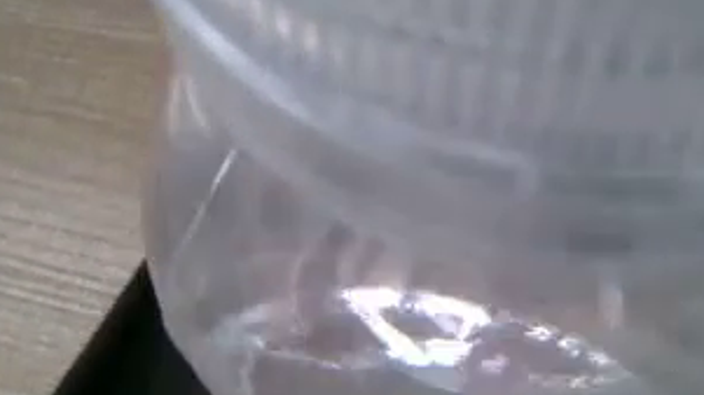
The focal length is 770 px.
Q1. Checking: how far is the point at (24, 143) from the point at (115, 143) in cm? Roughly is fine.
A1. 3 cm

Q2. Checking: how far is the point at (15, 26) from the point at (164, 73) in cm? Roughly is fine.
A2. 6 cm

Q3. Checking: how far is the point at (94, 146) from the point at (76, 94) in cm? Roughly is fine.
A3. 2 cm

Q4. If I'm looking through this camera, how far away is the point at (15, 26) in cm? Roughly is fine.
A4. 28 cm

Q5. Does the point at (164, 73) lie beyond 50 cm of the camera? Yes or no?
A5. no

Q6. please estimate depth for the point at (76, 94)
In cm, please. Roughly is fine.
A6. 26 cm

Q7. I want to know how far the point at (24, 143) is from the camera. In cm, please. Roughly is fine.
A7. 25 cm

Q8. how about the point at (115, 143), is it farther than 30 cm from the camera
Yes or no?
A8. no

